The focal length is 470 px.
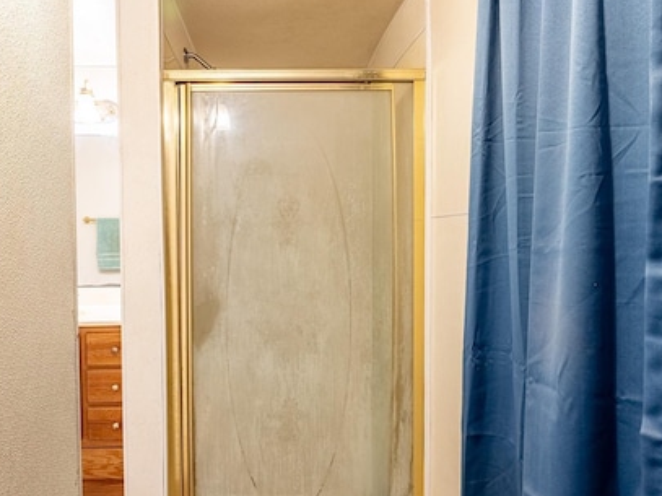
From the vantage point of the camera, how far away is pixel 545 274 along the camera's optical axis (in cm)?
83

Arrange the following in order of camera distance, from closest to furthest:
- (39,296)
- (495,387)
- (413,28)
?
(39,296)
(495,387)
(413,28)

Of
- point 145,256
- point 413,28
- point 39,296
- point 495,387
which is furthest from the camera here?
point 413,28

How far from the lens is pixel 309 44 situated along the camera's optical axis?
2.36m

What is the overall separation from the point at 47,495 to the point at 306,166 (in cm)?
127

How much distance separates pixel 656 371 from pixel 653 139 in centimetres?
27

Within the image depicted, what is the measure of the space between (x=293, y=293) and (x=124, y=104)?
2.92ft

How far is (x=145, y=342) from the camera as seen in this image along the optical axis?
1543 mm

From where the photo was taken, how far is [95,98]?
2.29 m

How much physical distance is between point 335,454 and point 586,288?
127 cm

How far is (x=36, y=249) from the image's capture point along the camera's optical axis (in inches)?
26.8

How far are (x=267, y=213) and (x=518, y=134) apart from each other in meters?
0.95

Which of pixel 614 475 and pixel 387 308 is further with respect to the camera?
pixel 387 308

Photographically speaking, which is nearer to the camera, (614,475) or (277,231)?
(614,475)

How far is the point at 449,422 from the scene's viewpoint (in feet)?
4.87

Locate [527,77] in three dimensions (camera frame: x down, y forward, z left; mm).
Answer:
(-317, 936, -355)

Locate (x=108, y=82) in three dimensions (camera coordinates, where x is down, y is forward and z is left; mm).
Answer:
(-910, 2408, 1227)

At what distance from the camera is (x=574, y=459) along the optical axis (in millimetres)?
739

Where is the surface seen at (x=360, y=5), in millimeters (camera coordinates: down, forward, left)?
(-1002, 1977, -106)

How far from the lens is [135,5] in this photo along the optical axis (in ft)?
4.96

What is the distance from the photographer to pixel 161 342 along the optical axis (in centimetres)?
156

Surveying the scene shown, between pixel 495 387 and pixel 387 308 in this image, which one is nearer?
pixel 495 387

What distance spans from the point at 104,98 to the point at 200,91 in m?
1.12
